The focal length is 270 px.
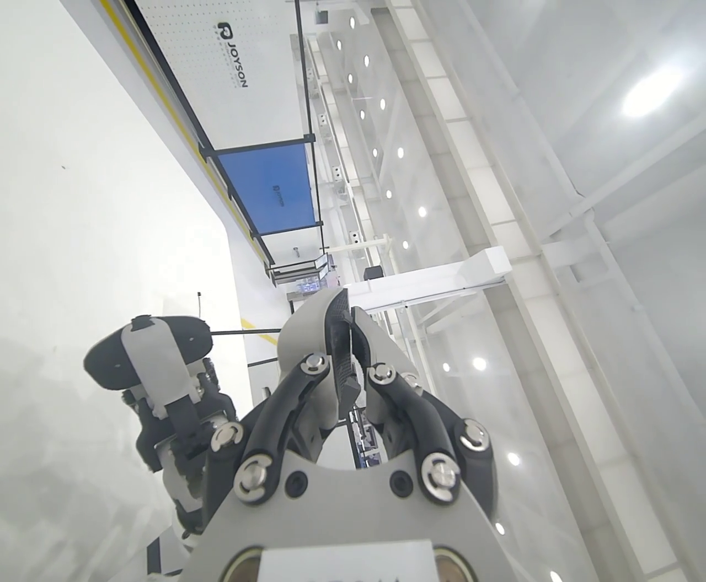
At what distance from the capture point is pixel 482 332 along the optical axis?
307.6 centimetres

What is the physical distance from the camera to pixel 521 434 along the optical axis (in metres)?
2.765

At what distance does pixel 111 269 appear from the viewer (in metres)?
0.284

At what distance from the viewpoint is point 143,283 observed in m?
0.336

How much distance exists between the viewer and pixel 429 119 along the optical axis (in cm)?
321.6

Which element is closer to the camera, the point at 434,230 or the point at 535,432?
the point at 535,432

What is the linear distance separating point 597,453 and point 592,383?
0.537 meters

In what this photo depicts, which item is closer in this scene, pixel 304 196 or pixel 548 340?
pixel 548 340

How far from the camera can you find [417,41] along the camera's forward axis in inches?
119.38

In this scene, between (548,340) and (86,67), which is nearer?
(86,67)

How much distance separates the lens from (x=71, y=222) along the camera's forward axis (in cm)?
24.3

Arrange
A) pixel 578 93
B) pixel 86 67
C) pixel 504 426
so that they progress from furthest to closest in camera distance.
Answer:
pixel 504 426, pixel 578 93, pixel 86 67

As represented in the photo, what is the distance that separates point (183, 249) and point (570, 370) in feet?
9.081

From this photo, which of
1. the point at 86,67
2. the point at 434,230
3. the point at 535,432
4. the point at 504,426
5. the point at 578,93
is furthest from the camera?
the point at 434,230

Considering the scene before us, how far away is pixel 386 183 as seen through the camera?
4.498 m

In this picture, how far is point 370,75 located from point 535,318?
4.705 m

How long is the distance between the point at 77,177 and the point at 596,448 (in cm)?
306.3

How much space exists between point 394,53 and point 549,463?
17.599 ft

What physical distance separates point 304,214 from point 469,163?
6.319 ft

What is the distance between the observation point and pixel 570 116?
1833 mm

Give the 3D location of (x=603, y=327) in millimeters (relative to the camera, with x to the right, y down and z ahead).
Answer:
(2022, 156, 1928)

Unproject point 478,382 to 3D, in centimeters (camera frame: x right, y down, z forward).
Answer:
(174.5, 99.7, 331.3)

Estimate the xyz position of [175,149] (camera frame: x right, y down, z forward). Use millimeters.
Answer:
(-1165, -1075, 1678)
